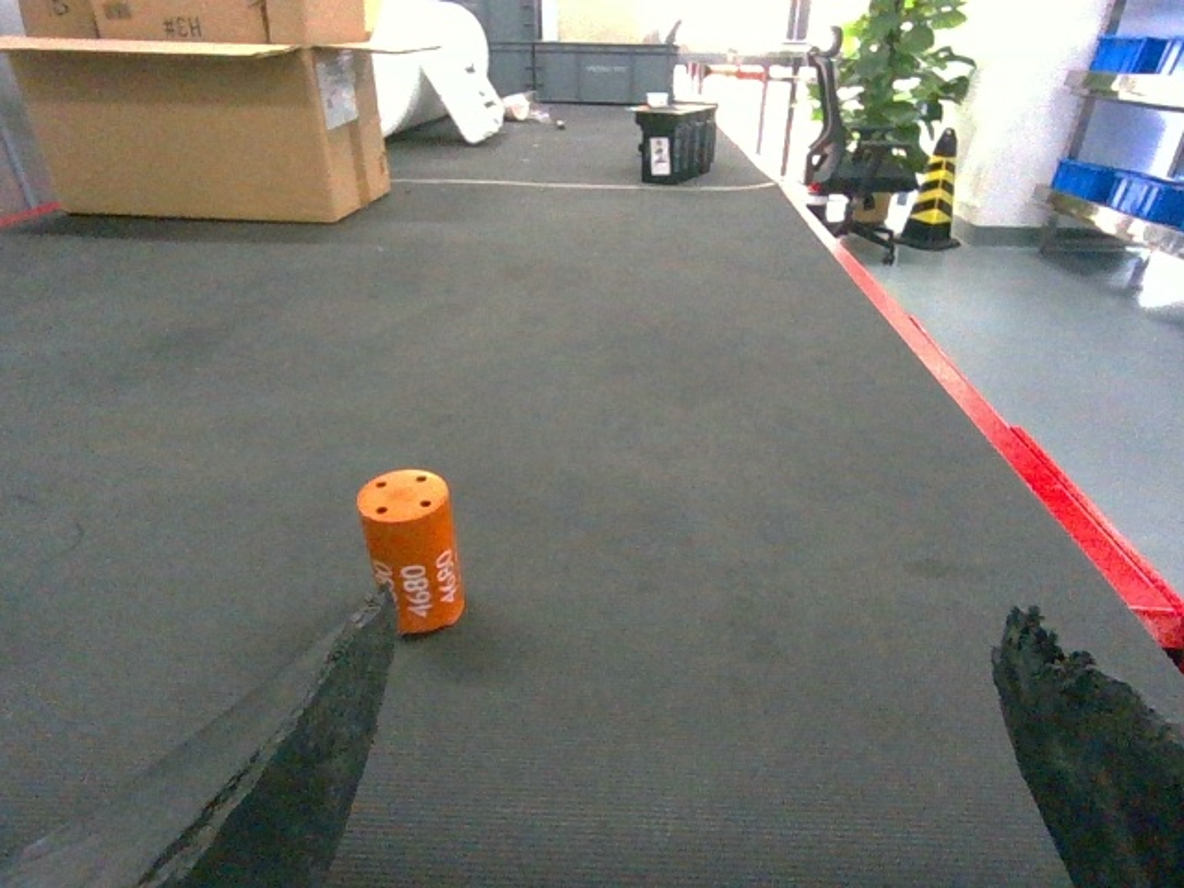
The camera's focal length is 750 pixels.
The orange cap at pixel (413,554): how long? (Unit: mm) 87 mm.
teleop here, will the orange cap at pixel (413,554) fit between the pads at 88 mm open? Yes.
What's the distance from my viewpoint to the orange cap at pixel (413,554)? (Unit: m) 0.364 m.
